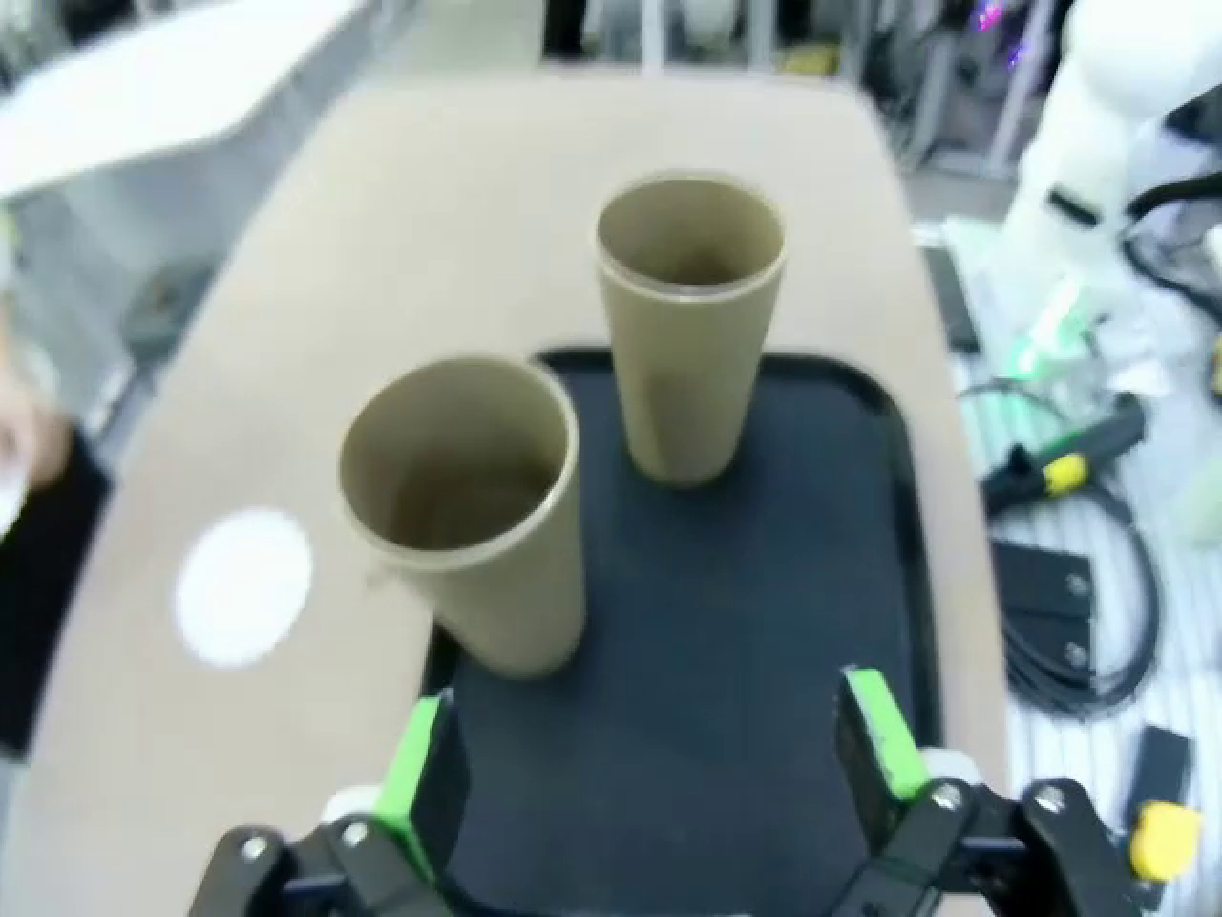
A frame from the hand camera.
Taking depth into account, the black tray @ <659, 778> and the tan paper cup @ <690, 243> are 26 cm apart.
Edge to edge, the tan paper cup @ <690, 243> spans 7 cm.
